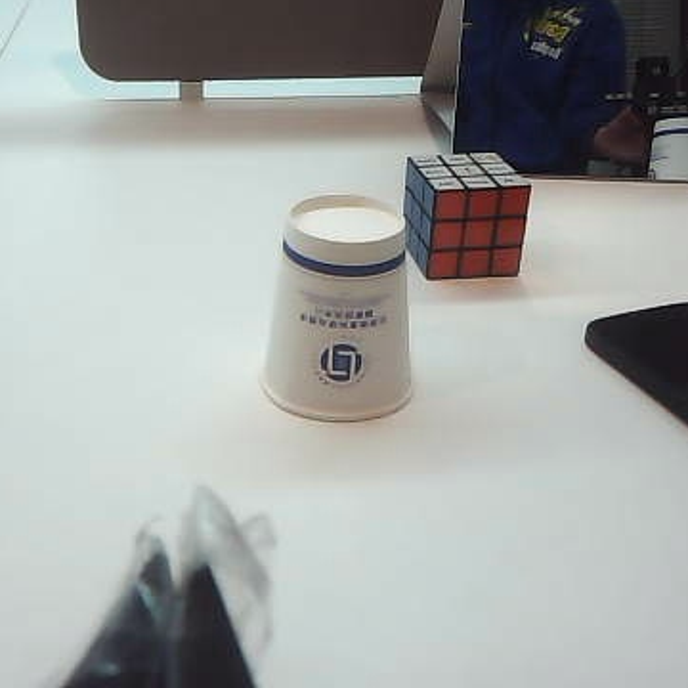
Q: Planning a pinch grasp on the cup at [339, 339]: how wide is it?
a: 5.6 cm b: 11.0 cm
A: a
Q: Measure longest side of the cup at [339, 339].
a: 6.7 cm b: 9.9 cm
A: b
Q: What is the distance between the colour cube at [465, 201] and the cup at [339, 339], measured point to point?
a: 15.6 cm b: 31.4 cm c: 3.8 cm d: 7.7 cm
A: a
